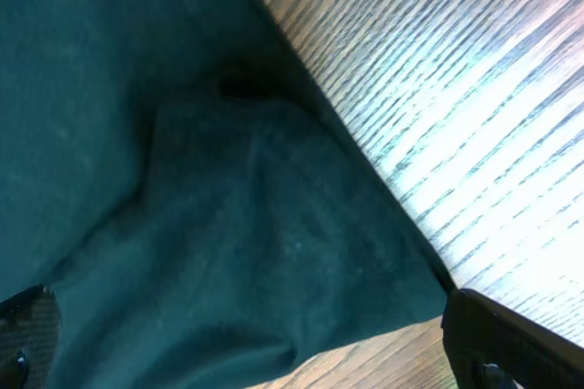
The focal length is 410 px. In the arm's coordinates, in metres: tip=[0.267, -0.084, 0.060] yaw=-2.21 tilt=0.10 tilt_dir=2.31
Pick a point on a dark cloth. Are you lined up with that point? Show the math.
Dark cloth: at (38, 38)
Where the gripper would land: (254, 162)
Error right in the picture ≈ -0.071 m
Error up in the picture ≈ 0.044 m
Picture right, in the arm's axes = (cos(yaw), sin(yaw)) = (cos(-2.21), sin(-2.21)) = (-0.597, -0.803)
Picture up, in the arm's axes = (-sin(yaw), cos(yaw)) = (0.803, -0.597)
Move = error right × picture right + error up × picture up = -0.071 × (-0.597, -0.803) + 0.044 × (0.803, -0.597) = (0.078, 0.031) m
Goal = tip + move = (0.267, -0.084) + (0.078, 0.031) = (0.345, -0.053) m
Length of the move = √(0.078² + 0.031²) = 0.084 m
Lined up (within 0.02 m)? 0.084 ≥ 0.02, so no
